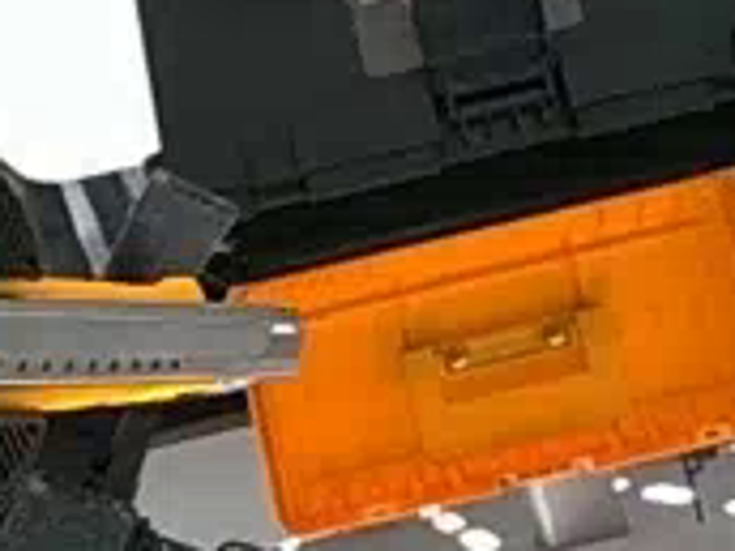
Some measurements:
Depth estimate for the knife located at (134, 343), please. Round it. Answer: 8 inches.
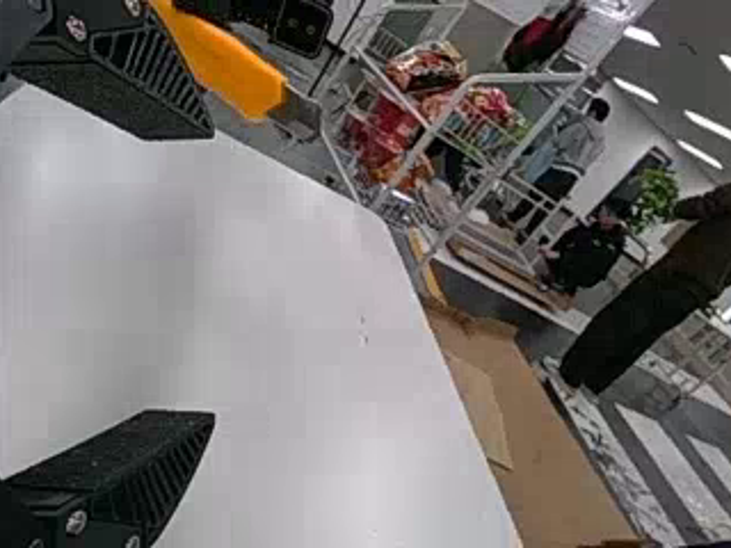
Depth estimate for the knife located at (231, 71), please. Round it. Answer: 10 inches.
